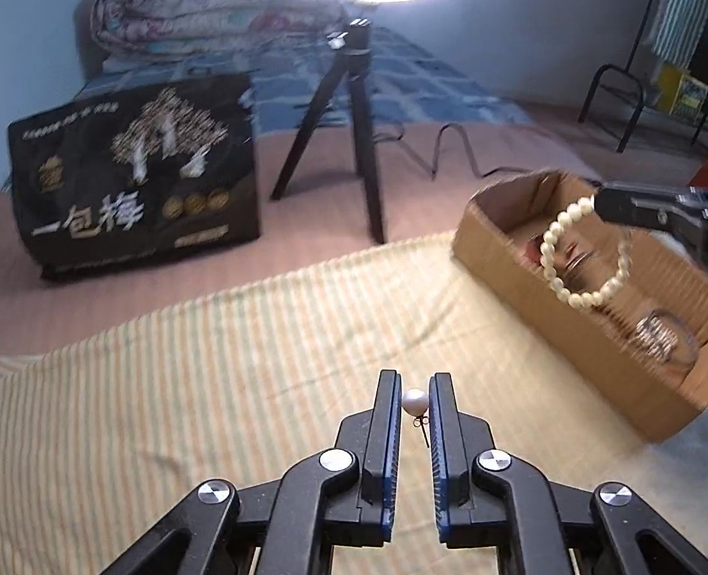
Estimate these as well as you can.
the black tripod at (362, 126) camera distance: 32.4 cm.
nearer of the point at (266, 363) and the clothes rack at (705, 41): The point at (266, 363).
the folded quilt at (206, 18) camera range: 79.0 cm.
estimated depth of the point at (700, 61): 134.3 cm.
